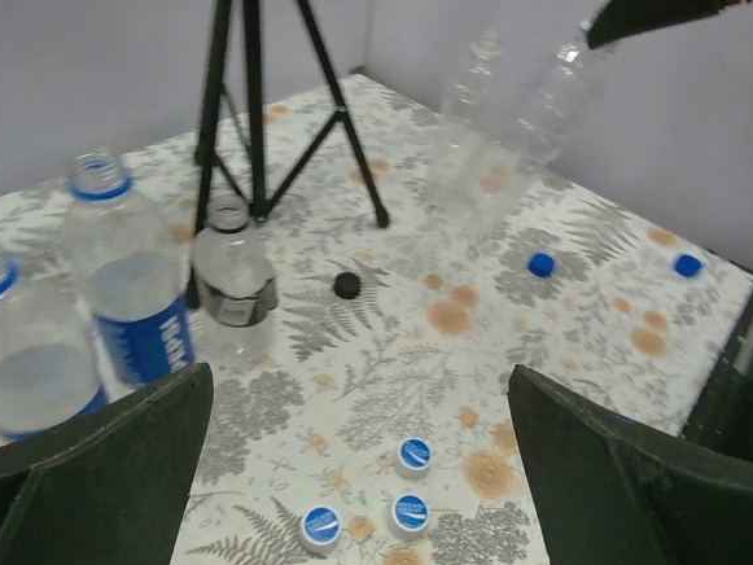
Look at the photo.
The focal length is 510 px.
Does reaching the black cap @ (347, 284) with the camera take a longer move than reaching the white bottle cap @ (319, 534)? yes
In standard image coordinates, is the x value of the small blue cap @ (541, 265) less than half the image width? no
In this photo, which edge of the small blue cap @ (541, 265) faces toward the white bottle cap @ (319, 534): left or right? left
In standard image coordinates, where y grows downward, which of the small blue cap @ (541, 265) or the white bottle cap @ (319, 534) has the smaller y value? the small blue cap
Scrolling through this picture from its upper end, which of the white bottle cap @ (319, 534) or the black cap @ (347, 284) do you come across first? the black cap
